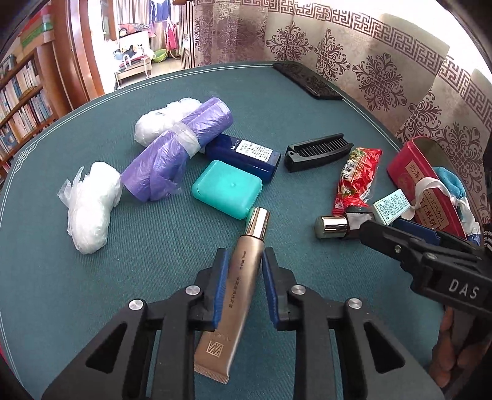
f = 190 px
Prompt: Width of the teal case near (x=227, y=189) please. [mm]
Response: 49 mm

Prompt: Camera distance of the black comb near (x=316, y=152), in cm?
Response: 18.5 cm

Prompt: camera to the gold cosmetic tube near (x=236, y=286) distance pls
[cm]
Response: 11.1 cm

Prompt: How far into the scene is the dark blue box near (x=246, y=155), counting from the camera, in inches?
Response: 6.3 in

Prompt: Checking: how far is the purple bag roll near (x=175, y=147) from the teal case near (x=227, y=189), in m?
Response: 0.054 m

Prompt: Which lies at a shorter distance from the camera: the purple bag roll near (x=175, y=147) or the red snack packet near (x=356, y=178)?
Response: The purple bag roll

